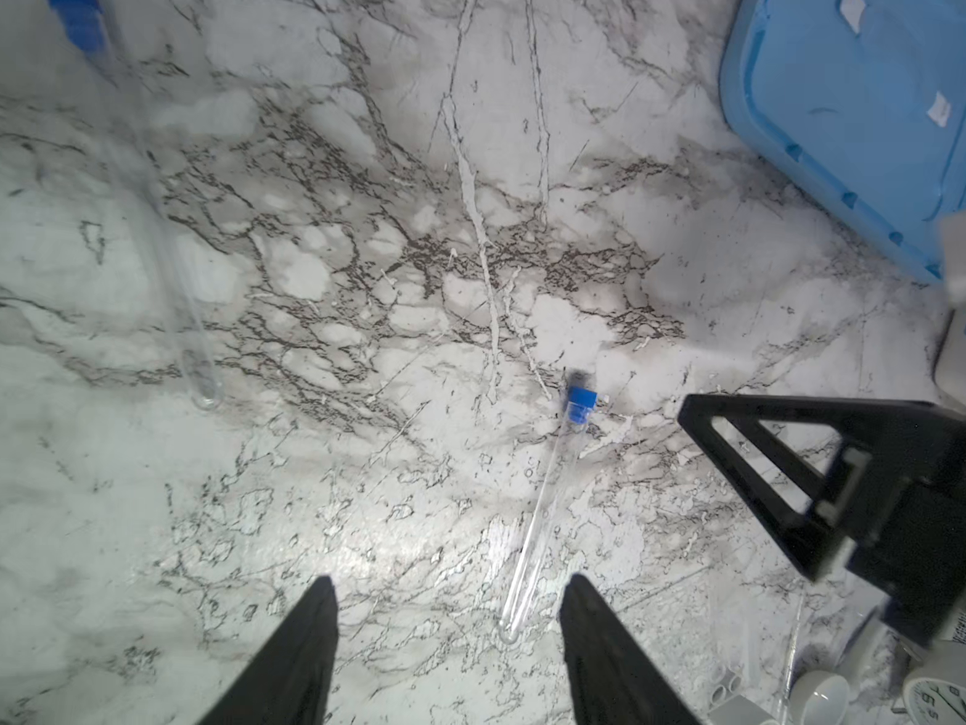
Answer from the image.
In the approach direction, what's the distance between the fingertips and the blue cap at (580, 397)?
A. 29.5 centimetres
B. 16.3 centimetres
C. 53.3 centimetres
B.
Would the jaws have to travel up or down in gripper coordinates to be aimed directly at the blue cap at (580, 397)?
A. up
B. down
B.
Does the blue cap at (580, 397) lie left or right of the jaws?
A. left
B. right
B.
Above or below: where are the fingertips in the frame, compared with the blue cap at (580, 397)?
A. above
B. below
B.
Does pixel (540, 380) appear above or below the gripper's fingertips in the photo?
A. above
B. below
A.
